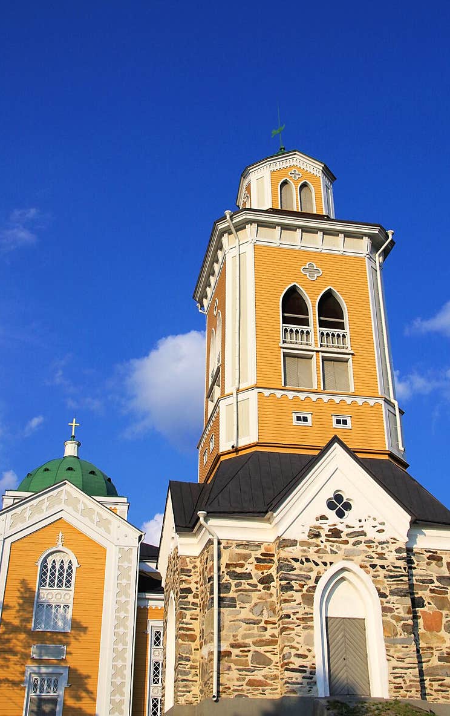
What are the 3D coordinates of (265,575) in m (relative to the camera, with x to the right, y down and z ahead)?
(0.88, 4.73, 16.80)

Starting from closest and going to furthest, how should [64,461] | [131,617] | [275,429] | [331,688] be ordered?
[331,688] → [275,429] → [131,617] → [64,461]

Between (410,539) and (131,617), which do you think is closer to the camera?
(410,539)

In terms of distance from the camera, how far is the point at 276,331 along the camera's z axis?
851 inches

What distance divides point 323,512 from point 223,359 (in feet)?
20.5

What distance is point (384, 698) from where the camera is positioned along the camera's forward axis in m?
15.6

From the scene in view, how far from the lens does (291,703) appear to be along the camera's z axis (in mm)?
15172

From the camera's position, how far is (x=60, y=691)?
23.7m

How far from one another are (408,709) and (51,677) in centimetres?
1295

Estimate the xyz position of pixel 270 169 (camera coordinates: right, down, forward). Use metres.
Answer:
(1.46, -6.12, 25.36)

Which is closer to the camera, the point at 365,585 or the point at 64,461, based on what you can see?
the point at 365,585

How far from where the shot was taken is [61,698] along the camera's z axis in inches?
927

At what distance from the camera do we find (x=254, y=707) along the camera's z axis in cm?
1536

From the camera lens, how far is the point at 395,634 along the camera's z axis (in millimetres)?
16188

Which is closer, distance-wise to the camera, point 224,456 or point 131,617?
point 224,456

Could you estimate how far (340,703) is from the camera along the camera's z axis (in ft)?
48.6

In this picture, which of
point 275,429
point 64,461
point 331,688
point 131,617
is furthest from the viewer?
point 64,461

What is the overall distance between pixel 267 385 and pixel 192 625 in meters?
6.40

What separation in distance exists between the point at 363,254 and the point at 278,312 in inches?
145

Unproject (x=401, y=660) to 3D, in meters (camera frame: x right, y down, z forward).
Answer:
(3.65, 6.26, 15.96)

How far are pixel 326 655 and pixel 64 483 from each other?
1326 centimetres

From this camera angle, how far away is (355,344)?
72.3ft

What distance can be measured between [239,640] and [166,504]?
6.81 m
